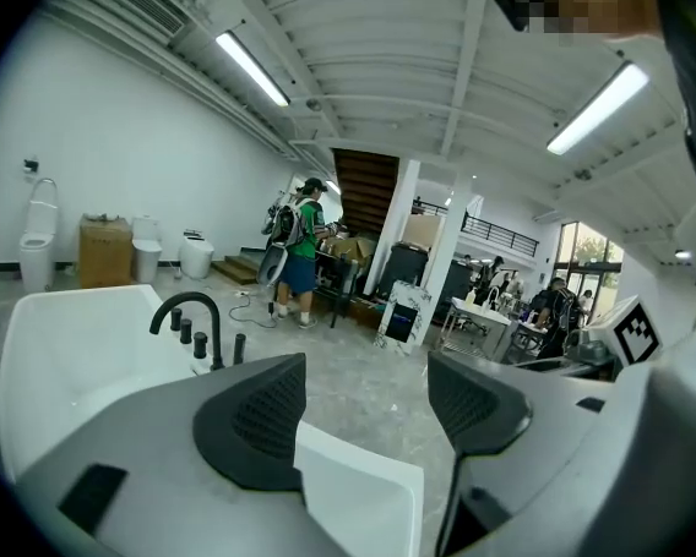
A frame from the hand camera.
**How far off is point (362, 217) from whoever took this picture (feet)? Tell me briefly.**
Around 14.3 feet.

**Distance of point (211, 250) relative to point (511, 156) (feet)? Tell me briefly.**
Just about 14.7 feet.

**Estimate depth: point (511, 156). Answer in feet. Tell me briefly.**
Maybe 5.2 feet.

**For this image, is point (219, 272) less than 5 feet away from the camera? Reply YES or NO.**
NO

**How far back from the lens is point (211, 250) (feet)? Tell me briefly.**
Maybe 8.1 feet.

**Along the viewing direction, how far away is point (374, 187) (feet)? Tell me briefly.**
11.6 feet or so.

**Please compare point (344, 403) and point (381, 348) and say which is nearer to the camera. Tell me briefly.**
Point (344, 403), by the look of it.

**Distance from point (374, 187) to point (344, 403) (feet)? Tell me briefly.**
roughly 12.0 feet

